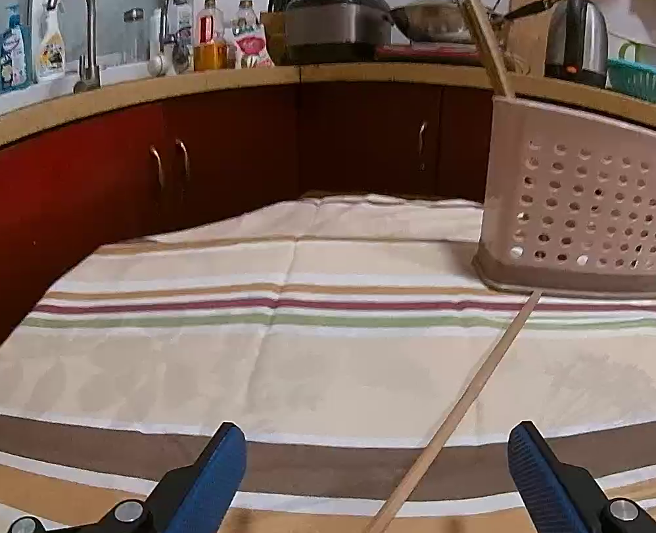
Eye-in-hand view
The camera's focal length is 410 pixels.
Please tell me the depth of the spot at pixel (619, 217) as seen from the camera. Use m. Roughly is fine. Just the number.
0.25
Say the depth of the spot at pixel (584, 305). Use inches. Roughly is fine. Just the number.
10
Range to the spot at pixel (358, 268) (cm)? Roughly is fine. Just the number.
33
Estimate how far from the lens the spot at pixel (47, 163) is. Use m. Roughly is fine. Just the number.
0.48
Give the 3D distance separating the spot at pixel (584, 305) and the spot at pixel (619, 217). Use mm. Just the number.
76
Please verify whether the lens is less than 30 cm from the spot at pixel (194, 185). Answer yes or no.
no
